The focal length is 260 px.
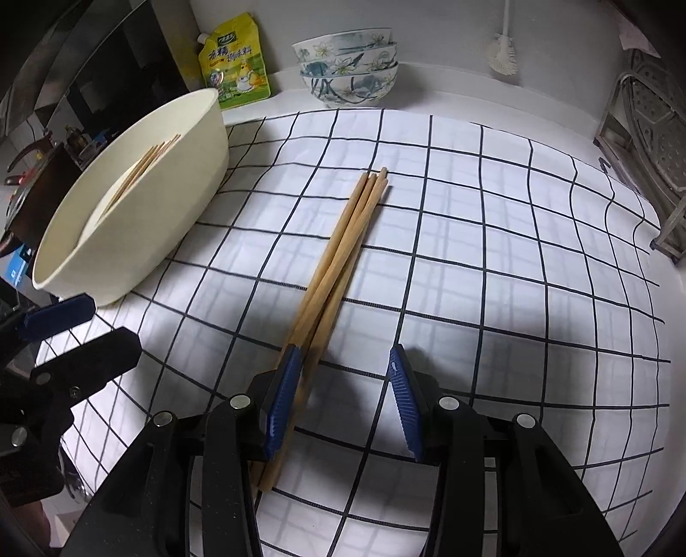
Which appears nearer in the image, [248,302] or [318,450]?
[318,450]

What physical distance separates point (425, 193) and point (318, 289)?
0.110 meters

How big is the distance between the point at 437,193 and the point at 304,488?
21.2cm

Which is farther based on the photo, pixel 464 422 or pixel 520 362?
pixel 520 362

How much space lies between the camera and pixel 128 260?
0.480 ft

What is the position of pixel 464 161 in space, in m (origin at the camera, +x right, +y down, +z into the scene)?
(0.103, -0.113, 0.191)

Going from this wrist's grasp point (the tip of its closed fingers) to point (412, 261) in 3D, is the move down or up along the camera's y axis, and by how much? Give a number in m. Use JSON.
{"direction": "up", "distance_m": 0.055}

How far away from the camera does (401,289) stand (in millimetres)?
151

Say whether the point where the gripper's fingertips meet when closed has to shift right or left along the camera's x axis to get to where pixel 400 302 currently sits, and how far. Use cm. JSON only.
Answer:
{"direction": "right", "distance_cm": 3.0}

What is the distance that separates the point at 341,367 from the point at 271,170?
184 mm

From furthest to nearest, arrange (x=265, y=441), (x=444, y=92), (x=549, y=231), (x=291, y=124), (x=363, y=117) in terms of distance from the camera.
1. (x=444, y=92)
2. (x=291, y=124)
3. (x=363, y=117)
4. (x=549, y=231)
5. (x=265, y=441)

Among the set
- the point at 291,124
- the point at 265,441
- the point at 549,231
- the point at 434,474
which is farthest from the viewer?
the point at 291,124

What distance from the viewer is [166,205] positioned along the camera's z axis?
0.496ft

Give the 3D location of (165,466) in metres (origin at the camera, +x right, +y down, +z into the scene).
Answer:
(-0.047, 0.045, 0.045)

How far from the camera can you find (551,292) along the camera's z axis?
0.134 m

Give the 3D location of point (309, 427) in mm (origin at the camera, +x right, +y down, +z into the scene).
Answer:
(-18, 69, 122)

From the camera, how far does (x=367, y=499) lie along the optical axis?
101 millimetres

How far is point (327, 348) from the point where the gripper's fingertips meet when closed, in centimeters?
1.7

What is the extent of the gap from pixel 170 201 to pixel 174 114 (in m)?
0.226

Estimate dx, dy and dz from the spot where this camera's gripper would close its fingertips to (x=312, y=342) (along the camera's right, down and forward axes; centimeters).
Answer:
(-1.8, -0.9, 1.1)

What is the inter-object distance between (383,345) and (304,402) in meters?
0.051

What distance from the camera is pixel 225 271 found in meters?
0.174

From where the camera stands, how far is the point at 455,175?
189mm

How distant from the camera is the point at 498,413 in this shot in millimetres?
111

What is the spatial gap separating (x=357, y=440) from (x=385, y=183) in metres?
0.173

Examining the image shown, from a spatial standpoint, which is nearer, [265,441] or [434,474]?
[265,441]

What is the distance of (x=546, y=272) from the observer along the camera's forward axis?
0.141 meters
